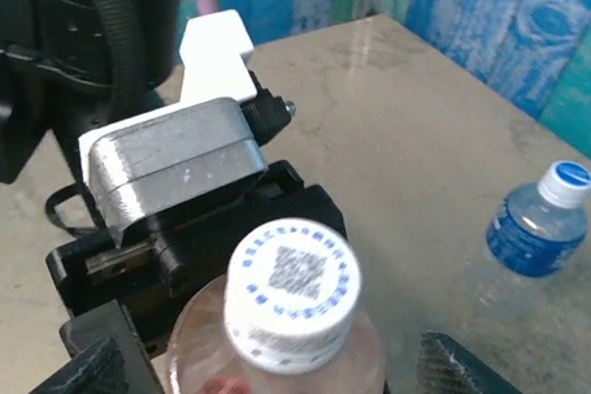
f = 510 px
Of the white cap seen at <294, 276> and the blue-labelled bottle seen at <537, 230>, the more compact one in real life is the white cap.
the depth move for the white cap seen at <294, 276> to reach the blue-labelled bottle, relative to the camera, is farther
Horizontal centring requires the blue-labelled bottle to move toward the left.
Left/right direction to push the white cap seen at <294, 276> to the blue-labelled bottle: right.
